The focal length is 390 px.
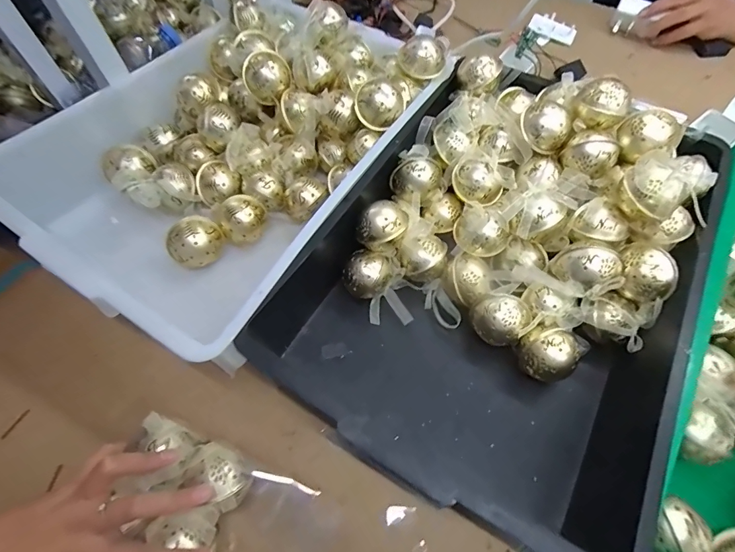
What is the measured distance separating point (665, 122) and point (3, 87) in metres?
0.859

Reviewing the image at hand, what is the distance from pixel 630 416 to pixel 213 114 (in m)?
0.540

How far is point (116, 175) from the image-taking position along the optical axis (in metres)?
0.462

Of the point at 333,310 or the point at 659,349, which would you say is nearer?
the point at 659,349

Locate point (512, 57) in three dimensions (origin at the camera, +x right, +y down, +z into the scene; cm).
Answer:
(23.6, -35.4, 62.7)

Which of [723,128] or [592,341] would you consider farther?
[723,128]

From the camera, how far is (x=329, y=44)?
52.0cm

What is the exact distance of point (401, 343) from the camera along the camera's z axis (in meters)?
0.429

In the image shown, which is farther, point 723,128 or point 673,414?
point 723,128

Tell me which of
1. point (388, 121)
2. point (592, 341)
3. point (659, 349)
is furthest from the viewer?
point (388, 121)

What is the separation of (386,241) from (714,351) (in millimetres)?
330

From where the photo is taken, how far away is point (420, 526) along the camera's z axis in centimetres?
35.0

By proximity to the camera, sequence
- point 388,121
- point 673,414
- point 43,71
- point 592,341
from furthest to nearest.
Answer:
point 43,71 > point 388,121 > point 592,341 > point 673,414

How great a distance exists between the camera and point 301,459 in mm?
377

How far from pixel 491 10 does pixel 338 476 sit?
3.046 ft

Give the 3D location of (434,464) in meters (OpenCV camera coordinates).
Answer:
(0.064, 0.179, 0.366)

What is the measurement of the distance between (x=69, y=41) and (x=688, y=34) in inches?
40.60

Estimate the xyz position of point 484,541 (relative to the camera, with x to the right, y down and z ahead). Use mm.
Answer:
(104, 234, 341)

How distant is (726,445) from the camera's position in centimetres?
33.1

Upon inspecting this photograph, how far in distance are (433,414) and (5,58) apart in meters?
0.770

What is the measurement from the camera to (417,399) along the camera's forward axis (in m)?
0.400

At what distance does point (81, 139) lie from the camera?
443mm

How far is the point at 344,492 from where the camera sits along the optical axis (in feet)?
1.205
